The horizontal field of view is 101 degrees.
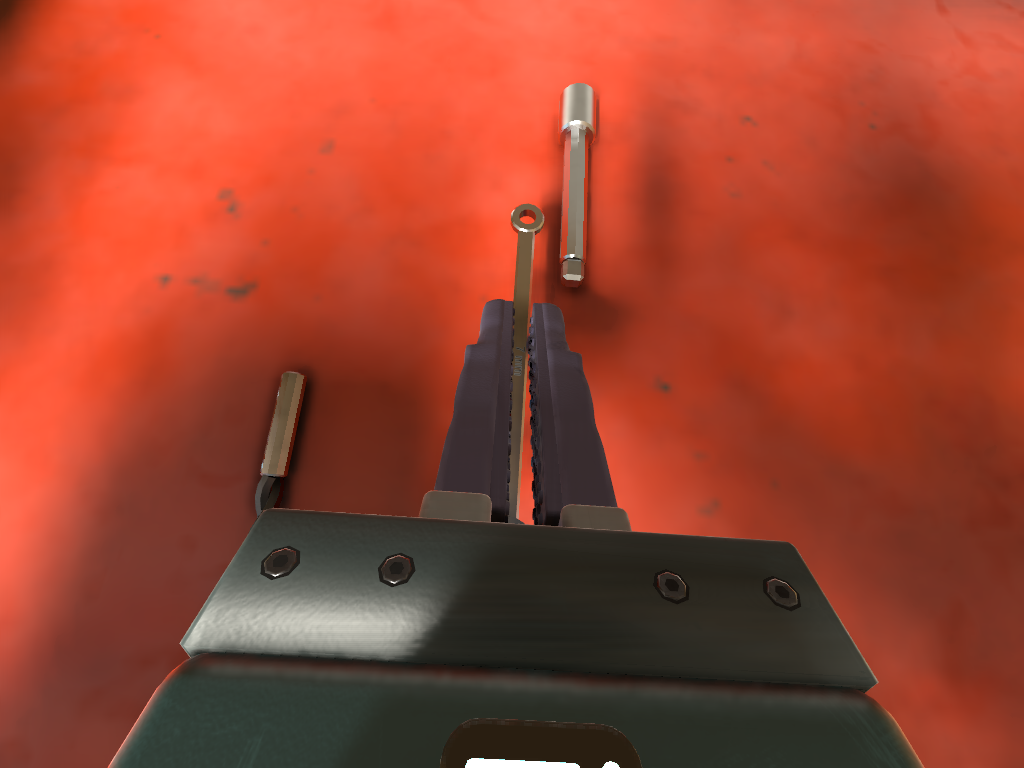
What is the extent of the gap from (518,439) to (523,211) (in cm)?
10.0

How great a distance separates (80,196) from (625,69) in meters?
0.331

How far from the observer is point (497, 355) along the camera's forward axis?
0.124 m

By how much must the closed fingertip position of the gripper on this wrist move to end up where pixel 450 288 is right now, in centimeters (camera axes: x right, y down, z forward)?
(-3.7, -2.7, 6.1)

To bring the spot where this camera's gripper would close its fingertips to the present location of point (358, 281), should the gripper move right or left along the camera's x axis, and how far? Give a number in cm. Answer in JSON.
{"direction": "left", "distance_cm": 8.6}

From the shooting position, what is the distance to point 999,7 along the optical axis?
31.4cm

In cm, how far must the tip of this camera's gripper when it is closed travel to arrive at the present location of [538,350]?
3.9

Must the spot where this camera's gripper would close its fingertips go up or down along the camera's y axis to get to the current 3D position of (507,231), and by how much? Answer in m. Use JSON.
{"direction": "up", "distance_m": 0.061}

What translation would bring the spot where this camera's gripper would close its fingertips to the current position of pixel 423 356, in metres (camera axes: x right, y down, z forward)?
(-0.049, 0.011, 0.049)

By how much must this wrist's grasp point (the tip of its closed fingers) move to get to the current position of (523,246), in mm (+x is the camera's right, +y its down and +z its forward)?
(1, -34, 14)

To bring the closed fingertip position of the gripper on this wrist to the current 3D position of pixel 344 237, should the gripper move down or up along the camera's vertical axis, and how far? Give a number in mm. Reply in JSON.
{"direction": "up", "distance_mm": 56}

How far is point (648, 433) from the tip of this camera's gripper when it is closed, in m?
0.093

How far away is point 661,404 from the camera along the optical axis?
0.706 ft

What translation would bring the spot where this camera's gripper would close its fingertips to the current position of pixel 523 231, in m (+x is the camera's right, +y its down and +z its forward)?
(0.001, -0.041, 0.016)

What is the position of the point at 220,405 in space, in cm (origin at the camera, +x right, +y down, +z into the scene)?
(-14.1, 1.0, 20.4)

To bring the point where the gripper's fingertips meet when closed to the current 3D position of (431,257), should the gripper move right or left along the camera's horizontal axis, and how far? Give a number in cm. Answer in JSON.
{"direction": "left", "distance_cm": 4.8}

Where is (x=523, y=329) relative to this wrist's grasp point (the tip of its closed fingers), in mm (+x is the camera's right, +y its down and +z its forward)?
(1, 3, 3)

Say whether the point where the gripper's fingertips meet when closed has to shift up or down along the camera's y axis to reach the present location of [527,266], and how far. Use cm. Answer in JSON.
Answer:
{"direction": "up", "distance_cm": 2.5}

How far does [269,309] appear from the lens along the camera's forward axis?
219mm
